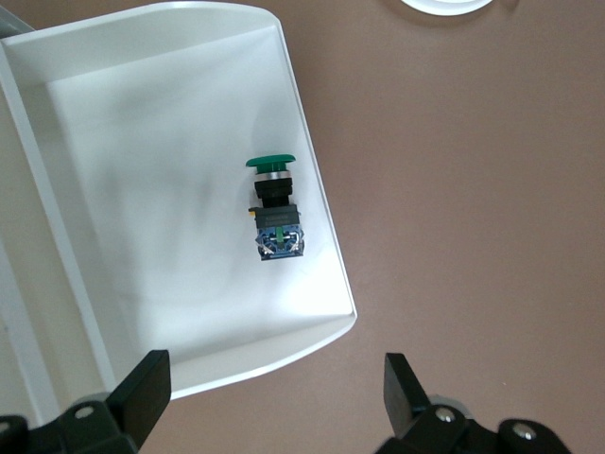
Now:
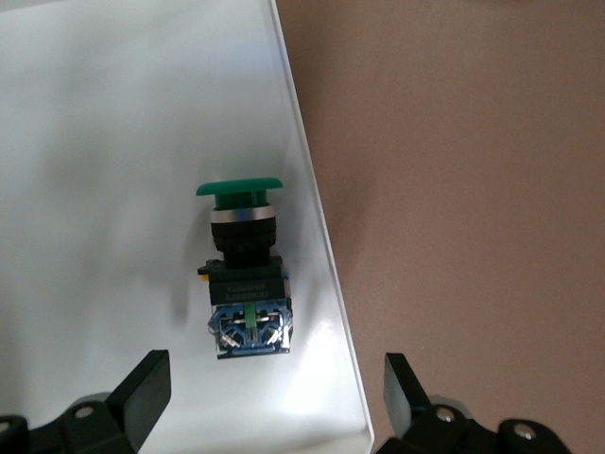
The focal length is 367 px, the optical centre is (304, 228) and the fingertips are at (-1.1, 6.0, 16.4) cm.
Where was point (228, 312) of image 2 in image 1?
[266, 233]
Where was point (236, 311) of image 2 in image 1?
[271, 232]
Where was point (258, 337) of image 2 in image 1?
[284, 247]
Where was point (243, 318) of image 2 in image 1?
[275, 236]
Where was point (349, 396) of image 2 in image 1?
[340, 291]
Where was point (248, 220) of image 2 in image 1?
[276, 179]
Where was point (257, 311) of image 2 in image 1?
[283, 232]
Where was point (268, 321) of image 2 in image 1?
[290, 238]
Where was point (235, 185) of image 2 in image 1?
[268, 159]
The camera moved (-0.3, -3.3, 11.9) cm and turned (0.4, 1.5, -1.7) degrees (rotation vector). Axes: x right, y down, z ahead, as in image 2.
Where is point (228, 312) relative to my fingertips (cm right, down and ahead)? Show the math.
Same point in image 1: (266, 233)
Lens distortion: small
With the camera's turn undone = (266, 233) rotated by (-0.4, -1.5, 1.7) degrees = (256, 234)
Disparity in y = 234 − 312 = -78 px
Pixels from centre = 234 − 228 = 6 px
Depth = (focal length × move down − pixels from centre × move ahead) / disparity = (367 × (-3.3) − 6 × 11.9) / (-78) = (-1211.1 − 71.4) / (-78) = -1282.5 / (-78) = 16.4 cm
Right of the camera = (x − centre x) × depth / focal length = (228 − 304) × 16.4 / 367 = -3.4 cm
Down from the camera = (y − centre y) × depth / focal length = (312 − 228) × 16.4 / 367 = 3.8 cm
Offset = (right, down, depth) − fingertips = (-3.4, 3.8, 16.4) − (-1.1, 6.0, 16.4) = (-2.3, -2.2, 0.0) cm
If I closed now, would that point be between the fingertips? no
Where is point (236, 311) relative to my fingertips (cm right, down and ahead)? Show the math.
Same point in image 1: (271, 232)
Lens distortion: small
With the camera's turn undone = (271, 232) rotated by (-0.4, -1.5, 1.7) degrees = (261, 233)
Disparity in y = 233 − 311 = -78 px
Pixels from centre = 233 − 228 = 5 px
Depth = (focal length × move down − pixels from centre × move ahead) / disparity = (367 × (-3.3) − 5 × 11.9) / (-78) = (-1211.1 − 59.5) / (-78) = -1270.6 / (-78) = 16.3 cm
Right of the camera = (x − centre x) × depth / focal length = (236 − 304) × 16.3 / 367 = -3.0 cm
Down from the camera = (y − centre y) × depth / focal length = (311 − 228) × 16.3 / 367 = 3.7 cm
Offset = (right, down, depth) − fingertips = (-3.0, 3.7, 16.3) − (-1.1, 6.0, 16.4) = (-1.9, -2.3, -0.1) cm
If I closed now, would that point be between the fingertips? no
